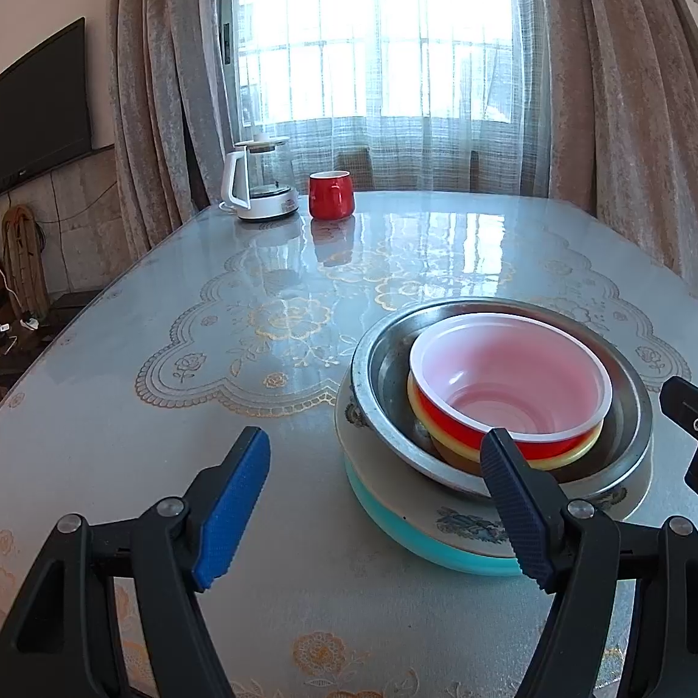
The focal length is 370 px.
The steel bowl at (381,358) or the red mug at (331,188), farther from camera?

red mug

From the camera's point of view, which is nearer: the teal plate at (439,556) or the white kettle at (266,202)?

teal plate

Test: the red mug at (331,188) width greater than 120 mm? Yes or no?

No.

